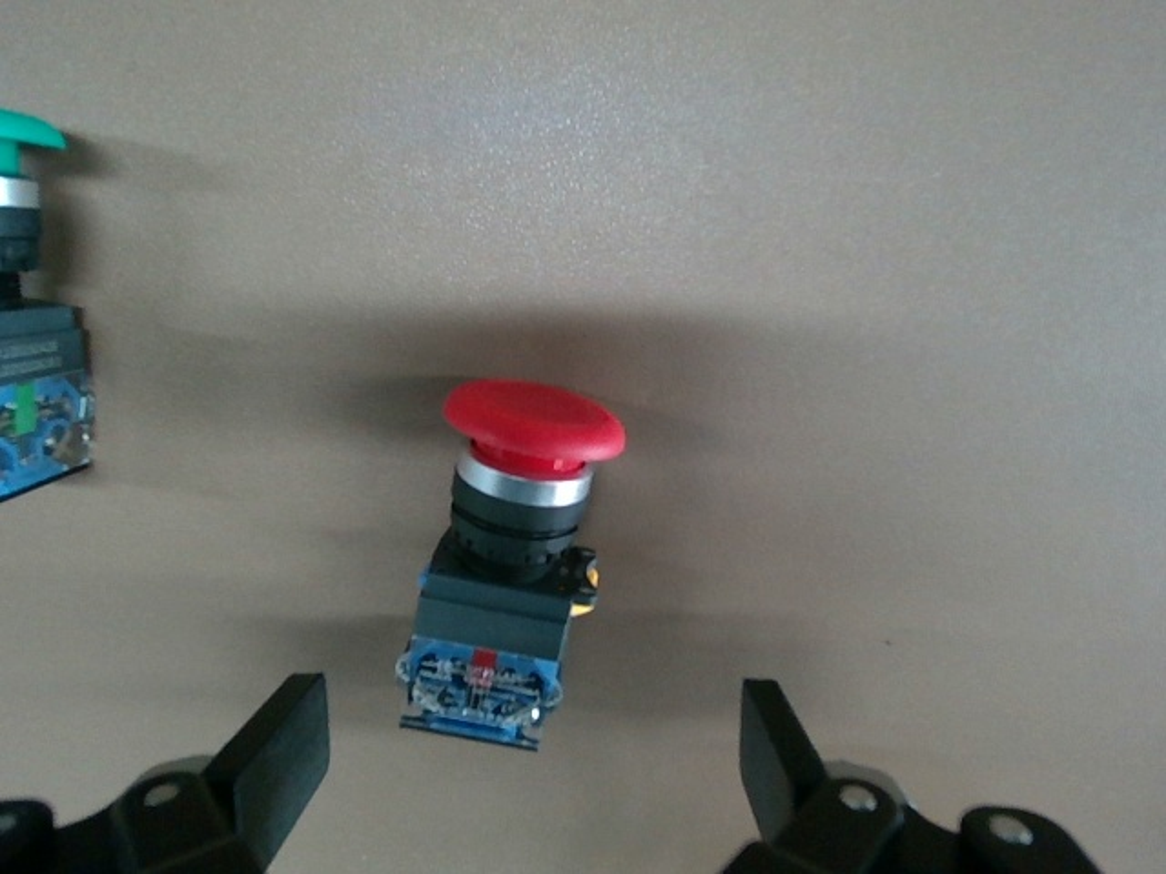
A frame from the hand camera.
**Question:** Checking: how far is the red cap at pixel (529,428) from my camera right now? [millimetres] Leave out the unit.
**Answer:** 141

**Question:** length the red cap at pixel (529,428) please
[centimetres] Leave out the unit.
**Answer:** 3.7

